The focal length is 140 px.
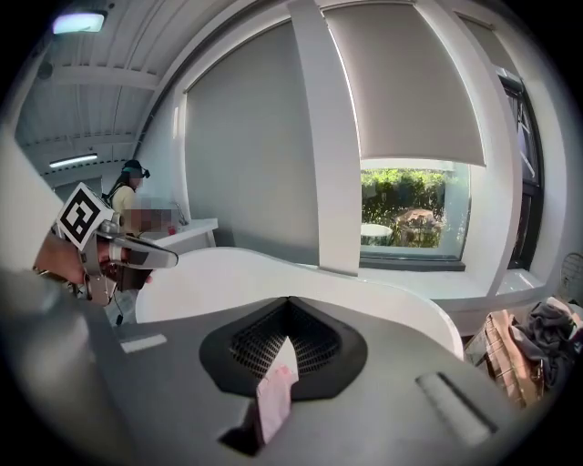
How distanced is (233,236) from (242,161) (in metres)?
0.640

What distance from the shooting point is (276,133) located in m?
0.782

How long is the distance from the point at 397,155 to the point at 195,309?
55.74 inches

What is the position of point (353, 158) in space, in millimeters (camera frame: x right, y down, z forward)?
(274, -305, 516)

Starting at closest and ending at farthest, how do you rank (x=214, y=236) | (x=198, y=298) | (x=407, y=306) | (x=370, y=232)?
(x=407, y=306)
(x=198, y=298)
(x=370, y=232)
(x=214, y=236)

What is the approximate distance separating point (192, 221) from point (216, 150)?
2.378 feet

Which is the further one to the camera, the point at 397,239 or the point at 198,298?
the point at 397,239

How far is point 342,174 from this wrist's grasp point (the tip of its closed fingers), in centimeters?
58.8

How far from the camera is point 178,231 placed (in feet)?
3.127

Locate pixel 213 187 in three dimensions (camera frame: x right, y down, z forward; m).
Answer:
(-0.704, -0.405, 1.158)

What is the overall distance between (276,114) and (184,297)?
125.1cm

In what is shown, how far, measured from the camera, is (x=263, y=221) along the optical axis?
1.001m

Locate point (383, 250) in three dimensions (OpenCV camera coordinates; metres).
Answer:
(0.698, 0.150, 0.895)

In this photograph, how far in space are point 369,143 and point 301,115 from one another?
42.7 cm

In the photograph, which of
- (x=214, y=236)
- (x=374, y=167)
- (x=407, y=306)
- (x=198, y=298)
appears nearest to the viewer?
(x=407, y=306)

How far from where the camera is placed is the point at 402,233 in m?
0.801

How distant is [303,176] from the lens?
0.787 metres

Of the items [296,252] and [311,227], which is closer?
[311,227]

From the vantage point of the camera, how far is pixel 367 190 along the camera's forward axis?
32.96 inches

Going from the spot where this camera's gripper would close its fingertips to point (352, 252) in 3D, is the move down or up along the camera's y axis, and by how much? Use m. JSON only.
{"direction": "down", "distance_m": 0.053}

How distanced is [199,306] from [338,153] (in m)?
1.109

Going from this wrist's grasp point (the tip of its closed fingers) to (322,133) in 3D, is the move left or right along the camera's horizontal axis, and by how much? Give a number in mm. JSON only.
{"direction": "right", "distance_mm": 159}

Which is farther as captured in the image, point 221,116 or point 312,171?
point 221,116

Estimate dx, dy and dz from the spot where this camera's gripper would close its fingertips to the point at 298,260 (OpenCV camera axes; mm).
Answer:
(70, 160, 846)

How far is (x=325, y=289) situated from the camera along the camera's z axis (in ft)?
2.175

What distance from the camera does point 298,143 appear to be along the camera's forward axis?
0.745 m

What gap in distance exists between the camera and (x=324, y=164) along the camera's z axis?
22.60 inches
